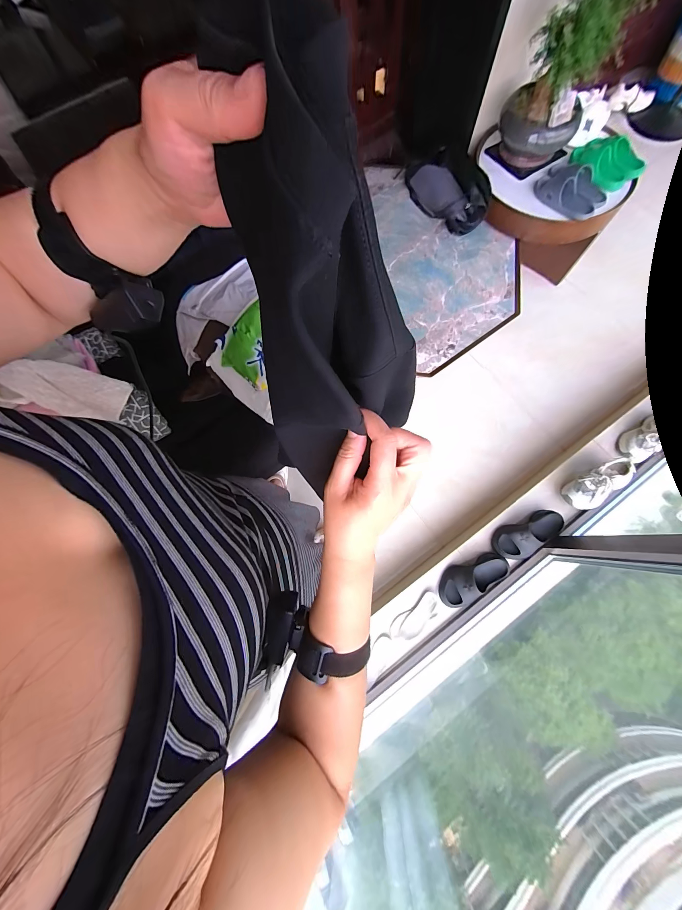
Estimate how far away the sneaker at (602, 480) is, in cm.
113.4
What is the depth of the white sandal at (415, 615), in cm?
110.2
